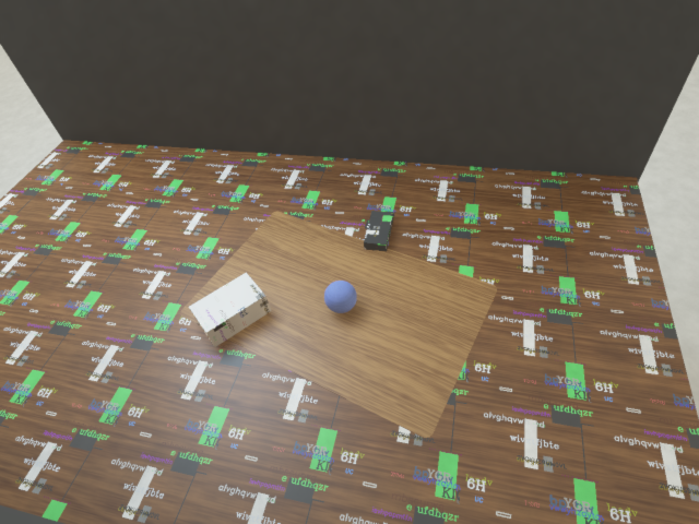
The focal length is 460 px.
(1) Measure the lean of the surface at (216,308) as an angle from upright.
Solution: 90 deg
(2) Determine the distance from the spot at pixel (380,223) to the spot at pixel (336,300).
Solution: 26.3 centimetres
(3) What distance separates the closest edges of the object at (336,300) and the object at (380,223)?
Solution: 13.3 centimetres
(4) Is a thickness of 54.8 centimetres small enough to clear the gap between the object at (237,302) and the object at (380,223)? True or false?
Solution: False
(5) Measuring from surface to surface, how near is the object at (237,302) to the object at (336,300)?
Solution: 11.7 centimetres
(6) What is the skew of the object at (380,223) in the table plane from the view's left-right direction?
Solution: 78 deg
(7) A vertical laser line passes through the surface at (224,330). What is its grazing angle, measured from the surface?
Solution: 0 deg
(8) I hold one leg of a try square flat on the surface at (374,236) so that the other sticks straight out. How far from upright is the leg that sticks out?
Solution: 0 deg
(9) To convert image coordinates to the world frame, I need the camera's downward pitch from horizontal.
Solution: 48 deg
